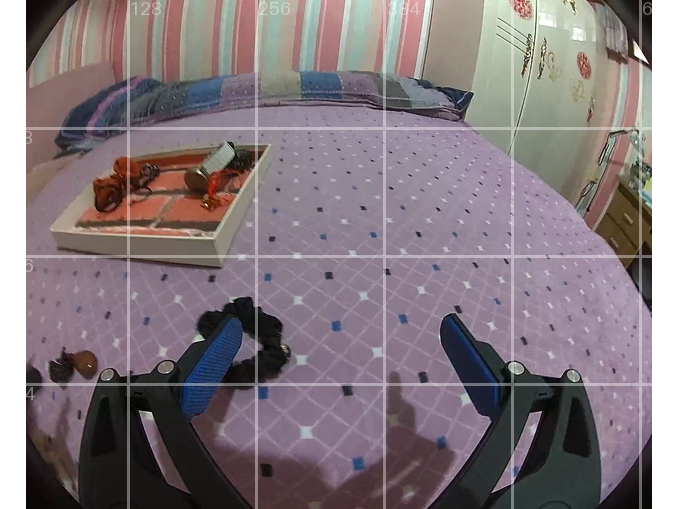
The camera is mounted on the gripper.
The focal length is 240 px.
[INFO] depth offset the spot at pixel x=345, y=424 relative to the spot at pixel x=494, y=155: -50 centimeters.
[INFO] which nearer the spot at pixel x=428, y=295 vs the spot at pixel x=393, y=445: The spot at pixel x=393, y=445.
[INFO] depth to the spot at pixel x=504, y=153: 67 centimeters.
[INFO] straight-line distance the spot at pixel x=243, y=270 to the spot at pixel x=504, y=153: 91 centimeters.
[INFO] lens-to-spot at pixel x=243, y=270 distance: 20 centimeters.
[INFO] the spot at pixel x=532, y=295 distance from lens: 20 centimeters.
